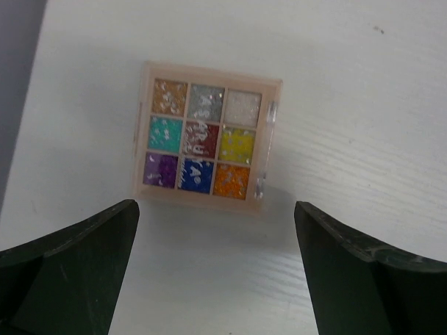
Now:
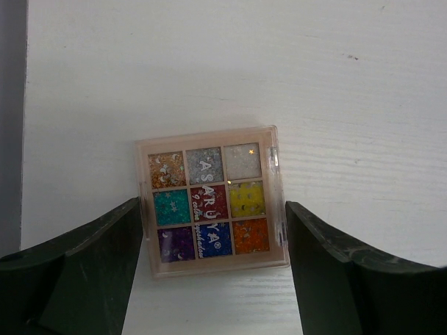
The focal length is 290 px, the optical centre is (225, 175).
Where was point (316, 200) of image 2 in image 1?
[299, 167]
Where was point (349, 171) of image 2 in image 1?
[341, 149]
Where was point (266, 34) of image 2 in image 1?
out of view
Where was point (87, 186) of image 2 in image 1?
[95, 93]
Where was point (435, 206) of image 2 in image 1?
[421, 211]
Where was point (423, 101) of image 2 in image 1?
[444, 99]
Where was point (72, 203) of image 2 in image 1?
[78, 105]
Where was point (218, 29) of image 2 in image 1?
out of view
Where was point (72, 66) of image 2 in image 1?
out of view
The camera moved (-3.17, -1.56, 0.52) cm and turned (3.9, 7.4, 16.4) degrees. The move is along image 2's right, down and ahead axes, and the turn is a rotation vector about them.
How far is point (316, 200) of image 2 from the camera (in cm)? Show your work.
Same point in image 1: (299, 167)
Lens distortion: small
With the camera's turn undone = (299, 167) rotated by (-3.9, -7.4, -16.4) degrees = (258, 172)
Disparity in x = 258 - 316 = -58 px
Pixels from centre = 258 - 225 = 33 px
Depth = (focal length × move right - pixels from centre × move ahead) / disparity = (290 × (-3.17) - 33 × 0.52) / (-58) = (-919.3 - 17.16) / (-58) = -936.46 / (-58) = 16.1 cm
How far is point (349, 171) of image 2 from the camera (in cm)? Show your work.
Same point in image 1: (341, 149)
Lens distortion: small
With the camera's turn undone = (341, 149) rotated by (-3.9, -7.4, -16.4) degrees = (291, 144)
Disparity in x = 291 - 349 = -58 px
Pixels from centre = 291 - 225 = 66 px
Depth = (focal length × move right - pixels from centre × move ahead) / disparity = (290 × (-3.17) - 66 × 0.52) / (-58) = (-919.3 - 34.32) / (-58) = -953.62 / (-58) = 16.4 cm
